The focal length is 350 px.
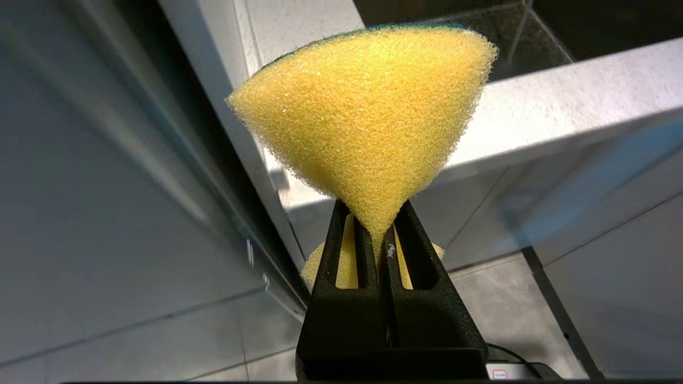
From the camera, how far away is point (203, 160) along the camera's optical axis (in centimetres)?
24.3

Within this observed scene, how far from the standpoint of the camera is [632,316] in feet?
2.632

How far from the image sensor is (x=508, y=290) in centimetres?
115.9

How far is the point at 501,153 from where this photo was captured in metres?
0.399

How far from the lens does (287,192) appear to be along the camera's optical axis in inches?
14.00

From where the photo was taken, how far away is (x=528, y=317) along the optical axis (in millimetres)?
1117

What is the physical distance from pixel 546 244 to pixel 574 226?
151mm

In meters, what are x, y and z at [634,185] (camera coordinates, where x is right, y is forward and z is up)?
(0.585, 0.695, 0.023)

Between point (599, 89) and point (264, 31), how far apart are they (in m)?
0.430

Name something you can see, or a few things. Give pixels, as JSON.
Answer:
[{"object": "yellow sponge", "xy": [367, 123]}]

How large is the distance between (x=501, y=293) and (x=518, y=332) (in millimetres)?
127

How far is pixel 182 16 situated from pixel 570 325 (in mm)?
1250

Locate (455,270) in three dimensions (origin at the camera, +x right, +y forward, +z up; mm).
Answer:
(377, 1176, -248)

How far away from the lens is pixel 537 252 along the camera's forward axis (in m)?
1.089

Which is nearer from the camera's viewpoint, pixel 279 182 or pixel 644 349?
pixel 279 182

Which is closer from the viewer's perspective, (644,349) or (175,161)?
(175,161)

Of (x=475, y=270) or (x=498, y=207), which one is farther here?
(x=475, y=270)

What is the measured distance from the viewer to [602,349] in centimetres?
93.5
